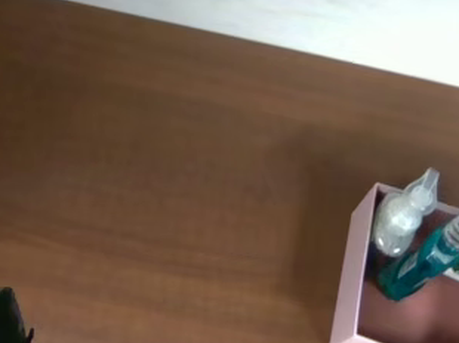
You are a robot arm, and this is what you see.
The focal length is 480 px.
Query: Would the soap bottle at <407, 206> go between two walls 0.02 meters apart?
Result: No
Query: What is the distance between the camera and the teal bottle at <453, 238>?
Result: Estimated at 0.497 meters.
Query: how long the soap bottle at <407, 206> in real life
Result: Estimated 0.110 meters.
